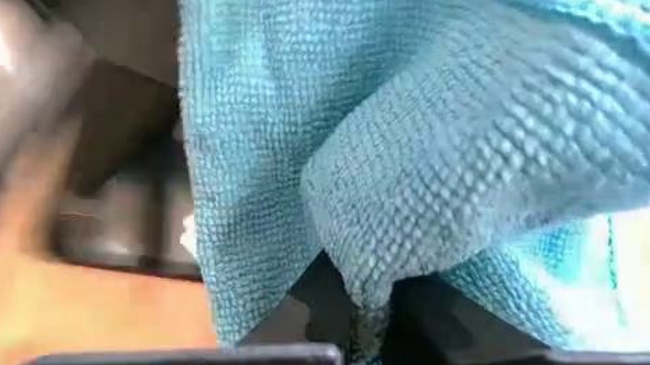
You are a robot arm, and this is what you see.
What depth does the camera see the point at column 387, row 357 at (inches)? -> 3.1 inches.
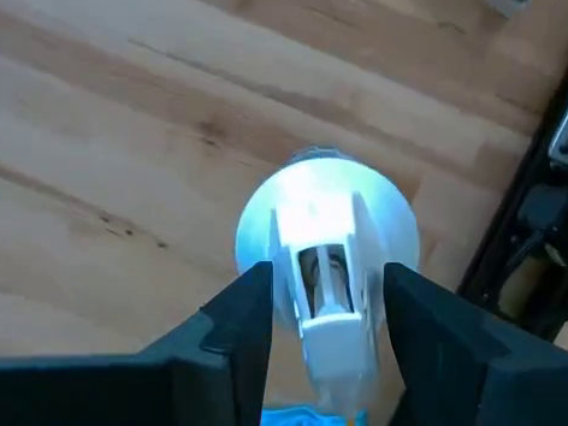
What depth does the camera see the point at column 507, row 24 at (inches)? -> 9.7 inches.
